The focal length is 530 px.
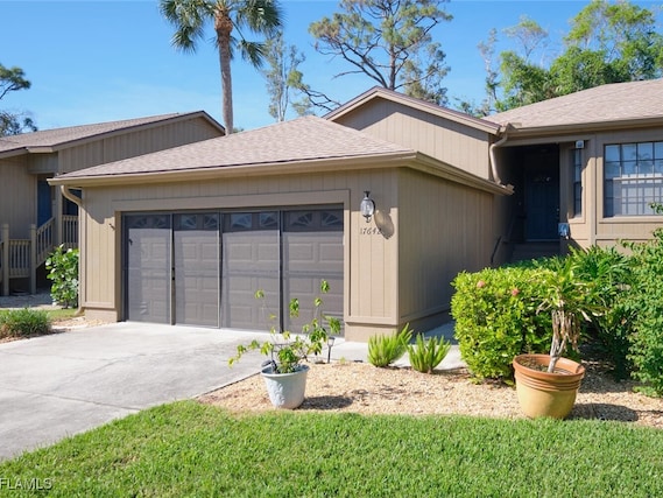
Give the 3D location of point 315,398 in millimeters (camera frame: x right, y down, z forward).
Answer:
(-164, 1509, 5397)

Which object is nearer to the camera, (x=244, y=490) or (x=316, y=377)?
(x=244, y=490)

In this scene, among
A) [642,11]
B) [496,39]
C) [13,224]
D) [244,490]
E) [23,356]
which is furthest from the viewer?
[496,39]

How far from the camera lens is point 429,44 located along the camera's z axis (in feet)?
99.1

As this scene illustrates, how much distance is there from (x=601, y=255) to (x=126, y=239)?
28.3 feet

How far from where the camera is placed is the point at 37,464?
3.89 meters

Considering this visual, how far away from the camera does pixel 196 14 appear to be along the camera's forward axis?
20.6m

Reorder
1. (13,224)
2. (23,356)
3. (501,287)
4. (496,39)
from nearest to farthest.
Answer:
(501,287) < (23,356) < (13,224) < (496,39)

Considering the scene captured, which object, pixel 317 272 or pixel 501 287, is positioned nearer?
pixel 501 287

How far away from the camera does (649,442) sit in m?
3.98

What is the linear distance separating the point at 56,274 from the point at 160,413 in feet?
30.1

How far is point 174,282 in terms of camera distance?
10.2 meters

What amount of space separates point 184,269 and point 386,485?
7487 millimetres

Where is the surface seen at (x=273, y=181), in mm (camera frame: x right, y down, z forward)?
(-982, -1143, 9036)

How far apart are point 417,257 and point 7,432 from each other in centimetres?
595

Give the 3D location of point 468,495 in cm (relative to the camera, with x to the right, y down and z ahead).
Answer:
(84, 150, 323)

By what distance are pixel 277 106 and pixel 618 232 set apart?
3006 cm

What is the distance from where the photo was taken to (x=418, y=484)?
3.38 metres

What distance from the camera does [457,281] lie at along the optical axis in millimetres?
6292

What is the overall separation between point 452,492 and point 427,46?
30327 millimetres

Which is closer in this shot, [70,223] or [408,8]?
[70,223]

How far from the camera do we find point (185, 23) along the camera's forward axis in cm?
2079

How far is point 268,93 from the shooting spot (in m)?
38.3
